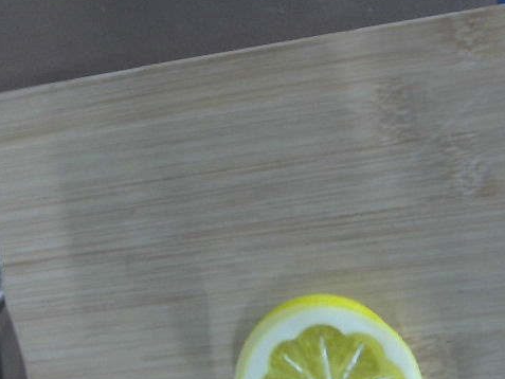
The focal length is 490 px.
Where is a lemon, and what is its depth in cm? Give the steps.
Pixel: (321, 361)
Edge pixels: (238, 359), (414, 359)
Span in pixels = 414 − 238 = 176 px
True span ≈ 6.2 cm
Distance = focal length × true span ÷ span in pixels = 490 × 6.2 ÷ 176 = 17.3 cm
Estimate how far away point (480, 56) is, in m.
0.183
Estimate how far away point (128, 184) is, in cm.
19.5
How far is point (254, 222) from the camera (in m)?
0.191
